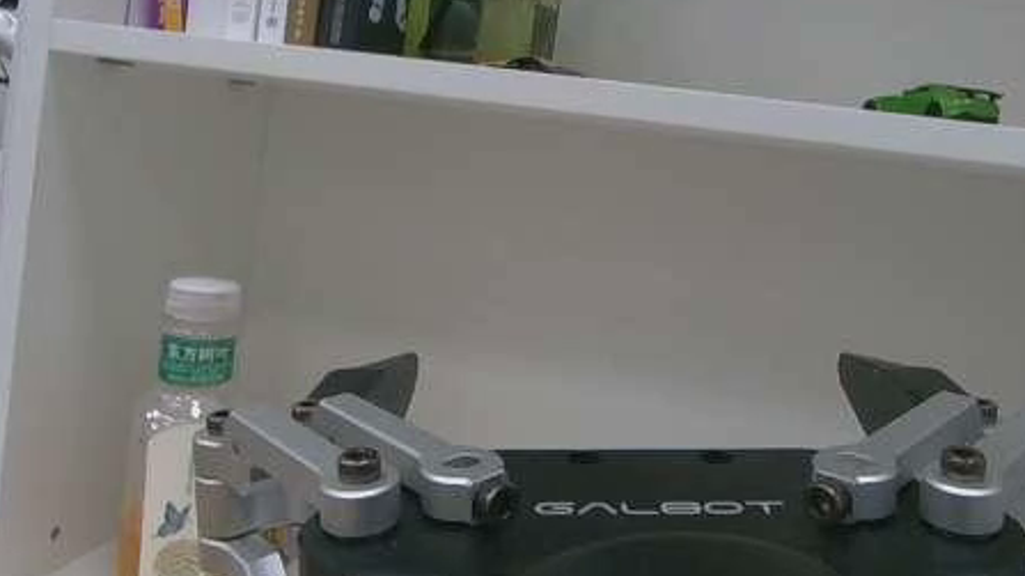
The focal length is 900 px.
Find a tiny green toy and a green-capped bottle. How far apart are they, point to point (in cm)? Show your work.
Tiny green toy: at (929, 97), depth ≈ 48.5 cm
Green-capped bottle: at (170, 483), depth ≈ 50.2 cm
Gap in the image plane ≈ 46.9 cm
Depth gap = 50.2 - 48.5 = 1.7 cm
Distance = √(gap in the image plane² + depth gap²) = √(46.9² + 1.7²) = 46.9 cm
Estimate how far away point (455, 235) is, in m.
0.712
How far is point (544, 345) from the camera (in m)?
0.698
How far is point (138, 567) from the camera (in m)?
0.500
